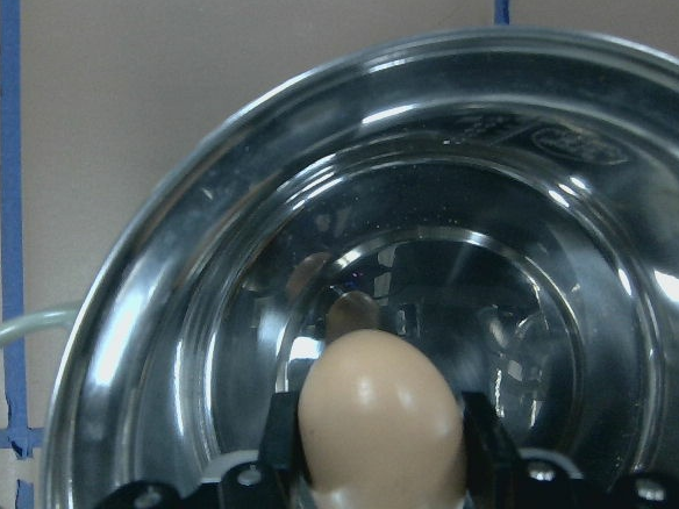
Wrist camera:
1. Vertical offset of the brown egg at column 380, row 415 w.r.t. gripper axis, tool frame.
Move 1.4 centimetres up.
